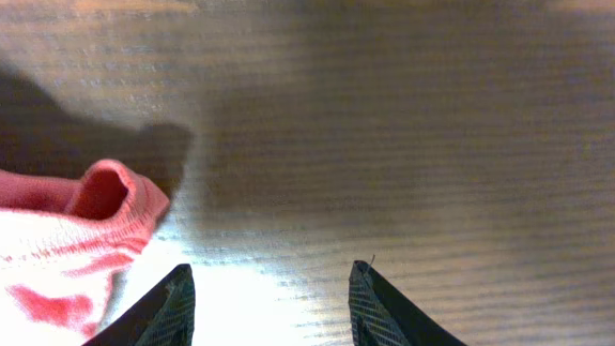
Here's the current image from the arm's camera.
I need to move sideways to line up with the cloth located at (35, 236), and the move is 7 centimetres to the left.
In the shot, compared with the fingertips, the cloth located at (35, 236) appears higher.
